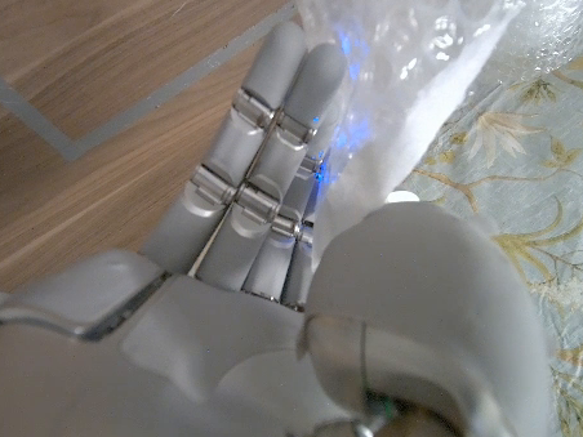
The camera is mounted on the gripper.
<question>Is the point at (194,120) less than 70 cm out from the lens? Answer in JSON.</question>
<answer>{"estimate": true}</answer>
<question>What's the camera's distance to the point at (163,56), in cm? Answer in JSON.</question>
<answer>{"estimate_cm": 33.8}</answer>
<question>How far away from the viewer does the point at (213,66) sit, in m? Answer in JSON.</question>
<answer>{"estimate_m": 0.382}</answer>
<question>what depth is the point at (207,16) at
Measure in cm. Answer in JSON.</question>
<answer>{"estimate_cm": 33.9}</answer>
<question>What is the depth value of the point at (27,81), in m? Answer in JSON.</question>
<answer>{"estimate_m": 0.277}</answer>
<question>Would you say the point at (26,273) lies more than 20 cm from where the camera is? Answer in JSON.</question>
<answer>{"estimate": true}</answer>
